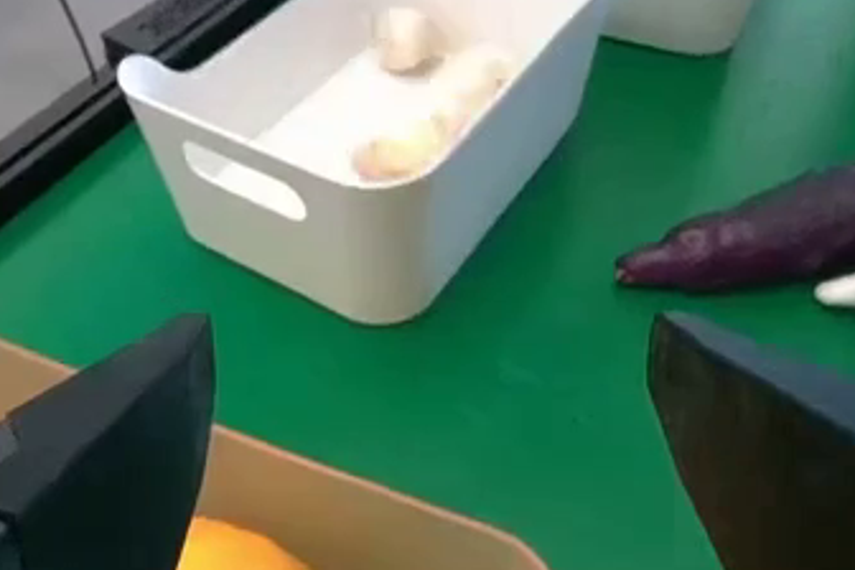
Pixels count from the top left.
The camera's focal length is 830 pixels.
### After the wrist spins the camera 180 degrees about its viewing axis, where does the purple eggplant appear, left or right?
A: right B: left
B

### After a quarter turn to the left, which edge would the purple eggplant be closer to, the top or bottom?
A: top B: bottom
A

